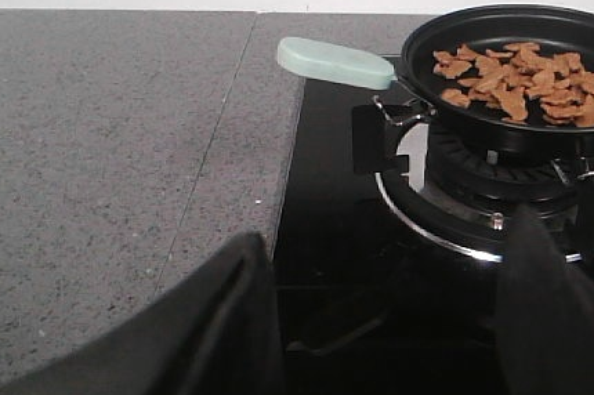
Determine the length of the pale-green handle.
[a] 62 mm
[b] 31 mm
[c] 15 mm
a
